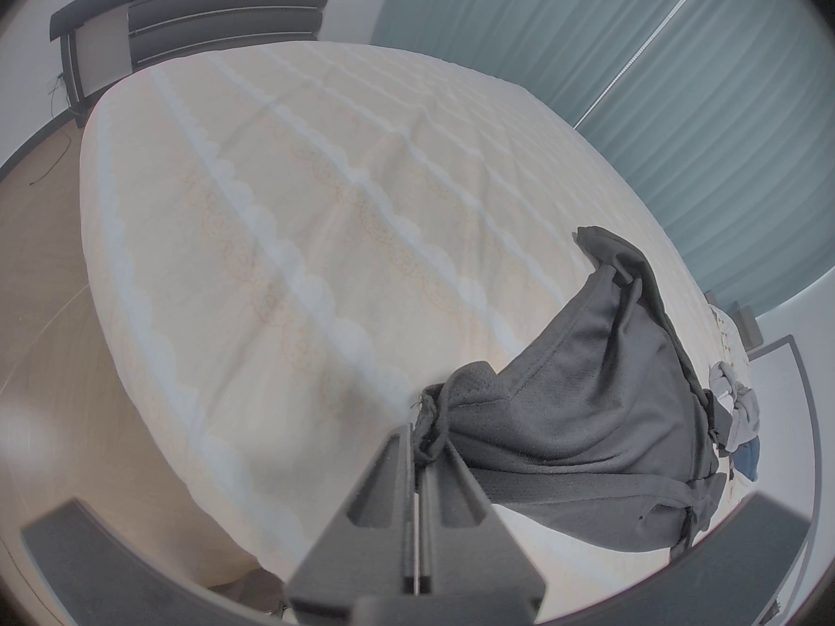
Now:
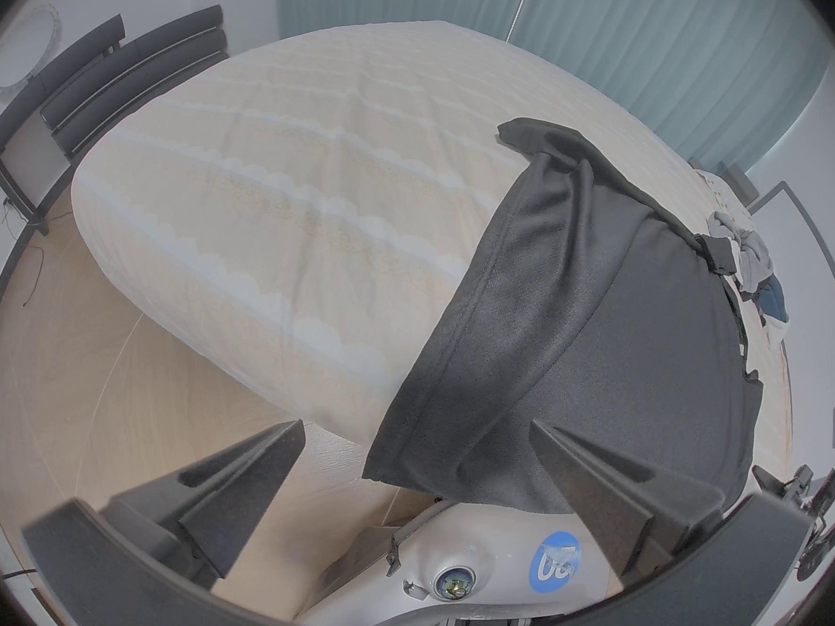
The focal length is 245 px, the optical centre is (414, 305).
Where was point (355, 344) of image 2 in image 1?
[269, 496]
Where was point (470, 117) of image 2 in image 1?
[520, 207]
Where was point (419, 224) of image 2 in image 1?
[409, 352]
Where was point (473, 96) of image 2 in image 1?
[531, 181]
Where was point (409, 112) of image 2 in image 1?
[455, 179]
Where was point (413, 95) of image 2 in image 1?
[468, 158]
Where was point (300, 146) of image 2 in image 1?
[308, 178]
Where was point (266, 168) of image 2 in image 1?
[254, 195]
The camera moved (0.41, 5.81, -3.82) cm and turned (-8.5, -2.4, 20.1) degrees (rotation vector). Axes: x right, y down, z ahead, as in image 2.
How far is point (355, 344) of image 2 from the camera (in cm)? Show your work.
Match in image 1: (269, 496)
Lens distortion: too large to triangulate
Depth ≈ 12.4 cm
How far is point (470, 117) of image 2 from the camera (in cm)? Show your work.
Match in image 1: (520, 207)
Lens distortion: too large to triangulate
Depth ≈ 23.8 cm
